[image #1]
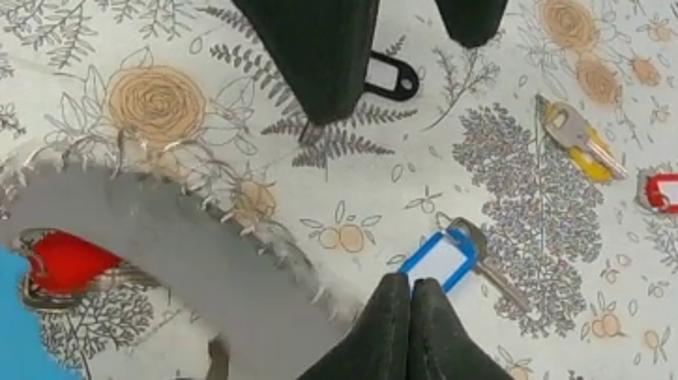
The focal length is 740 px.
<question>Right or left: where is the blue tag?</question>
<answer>right</answer>
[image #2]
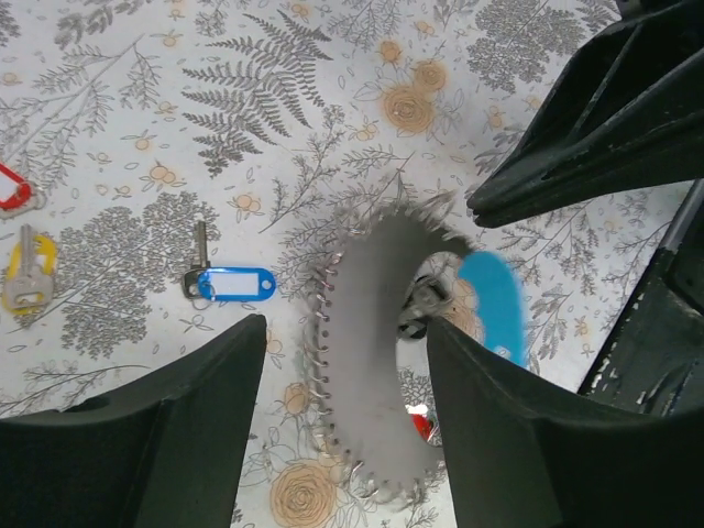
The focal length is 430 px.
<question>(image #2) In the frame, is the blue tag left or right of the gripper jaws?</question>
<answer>left</answer>
